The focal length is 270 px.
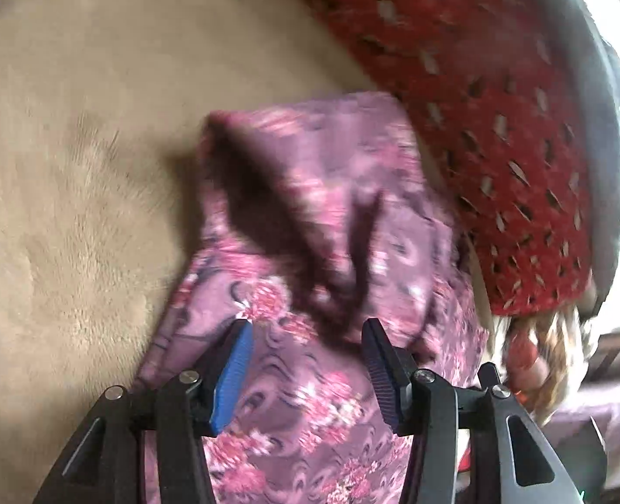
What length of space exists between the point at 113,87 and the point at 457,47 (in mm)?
367

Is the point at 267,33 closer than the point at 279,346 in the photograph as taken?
No

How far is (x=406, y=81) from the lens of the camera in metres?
0.300

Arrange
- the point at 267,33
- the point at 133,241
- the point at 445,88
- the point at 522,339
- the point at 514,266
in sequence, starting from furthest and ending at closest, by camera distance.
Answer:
the point at 522,339, the point at 514,266, the point at 445,88, the point at 267,33, the point at 133,241

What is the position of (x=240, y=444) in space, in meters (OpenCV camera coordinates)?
(-0.033, 0.091, 0.101)

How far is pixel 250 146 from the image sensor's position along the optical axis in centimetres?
10.8

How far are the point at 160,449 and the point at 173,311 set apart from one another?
0.065 metres

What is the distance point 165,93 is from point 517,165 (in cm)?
45.1

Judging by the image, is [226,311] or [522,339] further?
[522,339]

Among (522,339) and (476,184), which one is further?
(522,339)

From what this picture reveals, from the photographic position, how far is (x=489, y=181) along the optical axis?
1.174ft

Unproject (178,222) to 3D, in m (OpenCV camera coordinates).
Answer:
(-0.066, -0.015, 0.123)

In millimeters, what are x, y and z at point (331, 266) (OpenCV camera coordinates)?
(11, 7, 132)

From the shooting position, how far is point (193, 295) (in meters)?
0.105

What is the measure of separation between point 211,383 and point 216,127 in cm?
10.4

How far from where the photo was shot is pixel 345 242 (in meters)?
0.133

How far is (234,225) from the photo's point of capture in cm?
12.4

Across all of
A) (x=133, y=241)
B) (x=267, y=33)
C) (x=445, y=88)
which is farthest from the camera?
(x=445, y=88)

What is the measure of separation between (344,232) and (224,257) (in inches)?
2.32

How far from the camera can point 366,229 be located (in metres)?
0.139

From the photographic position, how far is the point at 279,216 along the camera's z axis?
0.131 m

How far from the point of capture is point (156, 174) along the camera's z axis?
11.8 cm

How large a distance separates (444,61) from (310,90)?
0.678 feet
